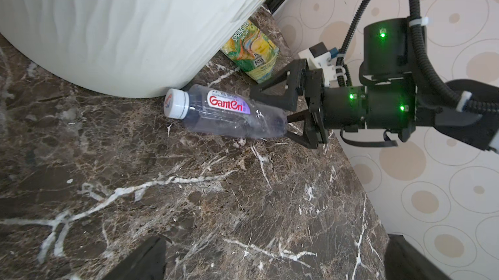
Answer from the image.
Question: Do you know how wide the bottle at x=212, y=111 is in m? Leave out the unit.
Answer: 0.051

Question: How far from the camera would you say the green-yellow snack packet at x=249, y=48 is in m? Leave out the unit.
Answer: 0.415

Question: What depth would a depth sensor at the camera report for the white ribbed bin at x=120, y=6 in m? Leave out the unit.
Answer: 0.153

Question: What's the camera's distance to the bottle at x=212, y=111 in m? Leave out the unit.
Answer: 0.260

